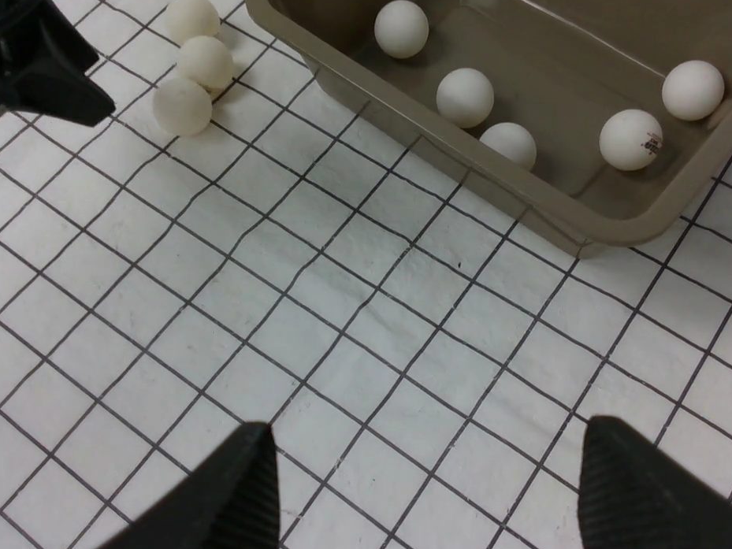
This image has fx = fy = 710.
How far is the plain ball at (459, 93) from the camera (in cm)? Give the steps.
True size ~ 4.0 cm
Endpoints: (440, 82), (490, 111)
Apparent size = sqrt((490 - 440)**2 + (111 - 82)**2) = 58 px
Depth = focal length * true size / apparent size = 710 * 4.0 / 58 = 49.0 cm
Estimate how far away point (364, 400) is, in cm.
43.3
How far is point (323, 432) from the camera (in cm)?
42.5
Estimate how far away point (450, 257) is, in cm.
47.2
